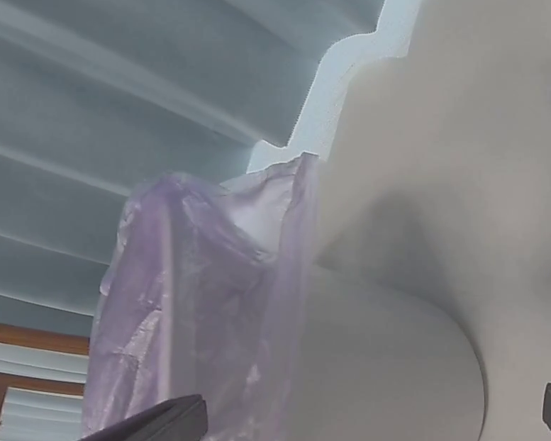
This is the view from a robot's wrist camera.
What's the z-distance of point x=162, y=113 from the camera?
roughly 22.9 inches
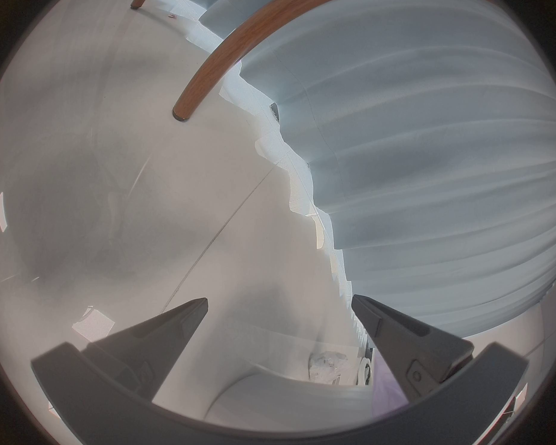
What's the z-distance of point x=172, y=179 from the camera?
roughly 6.3 inches
